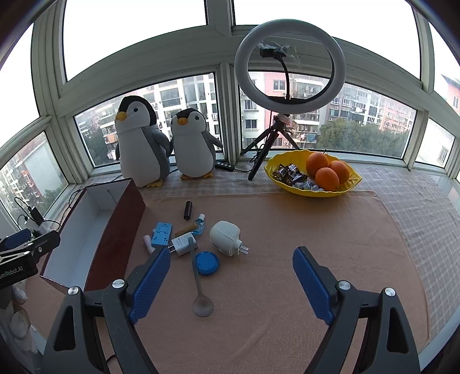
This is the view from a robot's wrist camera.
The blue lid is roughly 1.8 inches across.
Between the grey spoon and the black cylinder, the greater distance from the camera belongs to the black cylinder.
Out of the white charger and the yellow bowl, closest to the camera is the white charger.
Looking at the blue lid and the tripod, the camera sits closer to the blue lid.
